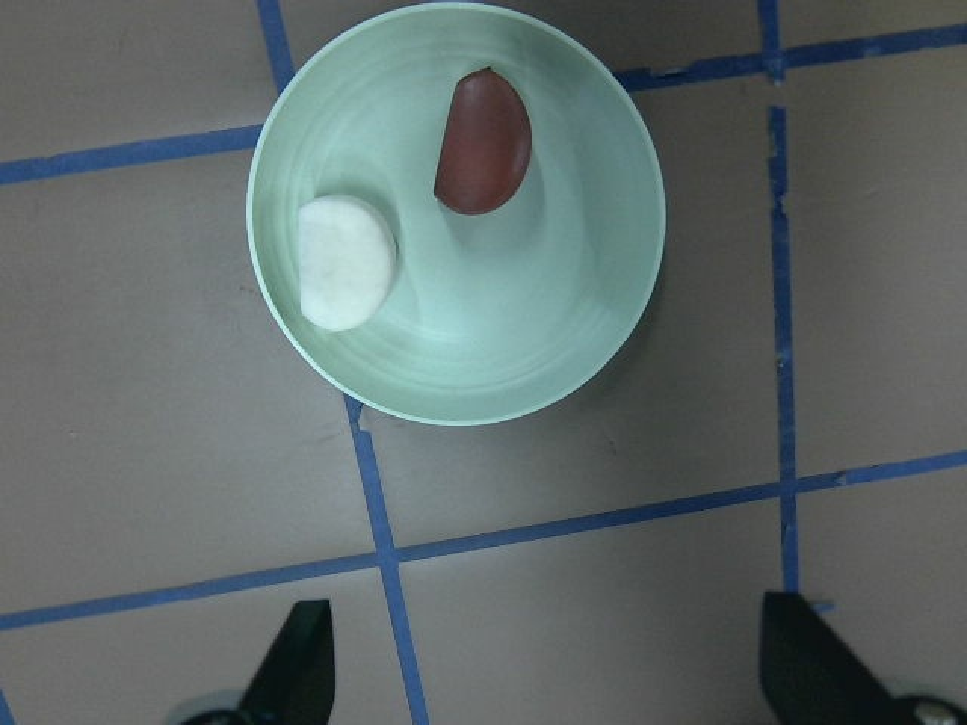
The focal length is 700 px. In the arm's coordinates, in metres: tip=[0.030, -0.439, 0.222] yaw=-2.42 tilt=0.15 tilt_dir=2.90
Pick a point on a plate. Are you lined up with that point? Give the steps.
Plate: at (511, 302)
Spot straight below the gripper: (478, 379)
Error right in the image: about 0.019 m
Error up in the image: about 0.039 m
Image right, in the arm's axes = (cos(yaw), sin(yaw)) = (cos(-2.42), sin(-2.42)) = (-0.751, -0.661)
Image up, in the arm's axes = (-sin(yaw), cos(yaw)) = (0.661, -0.751)
Move = error right * image right + error up * image up = 0.019 * (-0.751, -0.661) + 0.039 * (0.661, -0.751) = (0.012, -0.042) m
Target = tip + move = (0.030, -0.439) + (0.012, -0.042) = (0.042, -0.481) m
Distance to move = sqrt(0.012^2 + (-0.042)^2) = 0.044 m
Lined up (within 0.02 m)? 0.044 >= 0.02, so no
